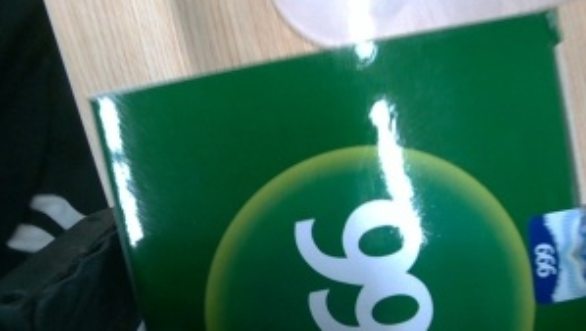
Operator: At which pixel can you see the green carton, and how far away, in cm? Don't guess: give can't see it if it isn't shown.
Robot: x=359, y=249, 7.3 cm
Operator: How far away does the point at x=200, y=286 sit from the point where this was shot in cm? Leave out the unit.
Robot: 7.5
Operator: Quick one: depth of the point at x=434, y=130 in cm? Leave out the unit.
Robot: 7.2
